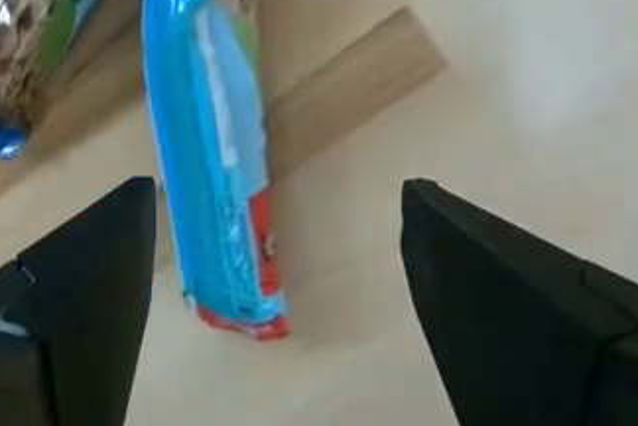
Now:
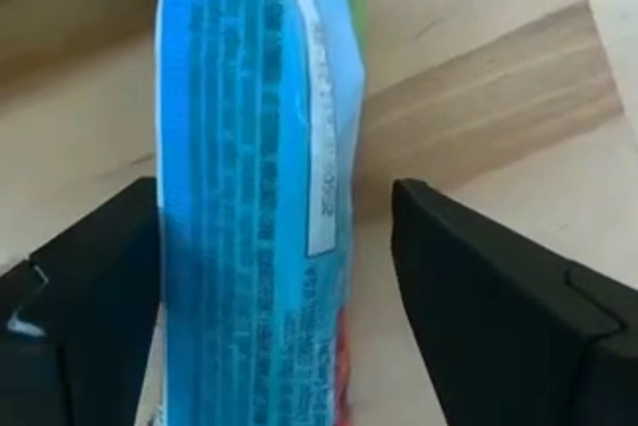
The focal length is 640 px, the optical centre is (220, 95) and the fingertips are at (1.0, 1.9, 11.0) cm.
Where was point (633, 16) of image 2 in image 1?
[439, 6]
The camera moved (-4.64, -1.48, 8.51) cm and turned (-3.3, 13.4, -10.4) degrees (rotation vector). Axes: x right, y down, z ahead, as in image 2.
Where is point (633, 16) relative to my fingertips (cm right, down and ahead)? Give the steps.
Match in image 1: (439, 6)
Lens distortion: small
With the camera's turn undone = (439, 6) rotated by (3.3, -13.4, 10.4) degrees = (298, 0)
Disparity in x = 298 - 633 = -335 px
Pixels from centre = 298 - 220 = 78 px
Depth = (focal length * move right - pixels from centre * move ahead) / disparity = (640 * (-4.64) - 78 * 8.51) / (-335) = (-2969.6 - 663.78) / (-335) = -3633.38 / (-335) = 10.8 cm
Right of the camera = (x - centre x) * depth / focal length = (633 - 220) * 10.8 / 640 = 7.0 cm
Down from the camera = (y - centre y) * depth / focal length = (16 - 95) * 10.8 / 640 = -1.3 cm
Offset = (right, down, depth) - fingertips = (7.0, -1.3, 10.8) - (1.0, 1.9, 11.0) = (6.0, -3.2, -0.2) cm
Would closing now pinch that exact spot? no
